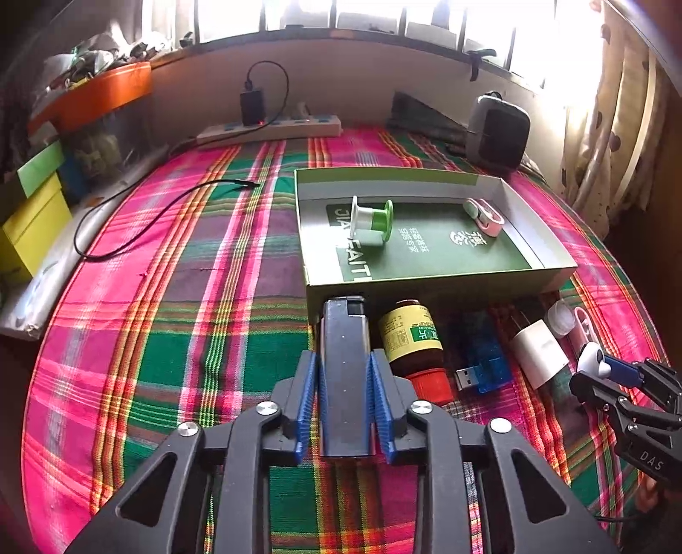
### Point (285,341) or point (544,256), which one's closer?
It looks like point (285,341) is nearer.

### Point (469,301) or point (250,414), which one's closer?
It looks like point (250,414) is nearer.

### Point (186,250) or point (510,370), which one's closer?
It looks like point (510,370) is nearer.

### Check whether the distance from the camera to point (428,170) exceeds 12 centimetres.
Yes

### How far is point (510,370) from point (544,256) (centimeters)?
Approximately 15.8 centimetres.

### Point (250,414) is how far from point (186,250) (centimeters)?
17.9 centimetres or so.

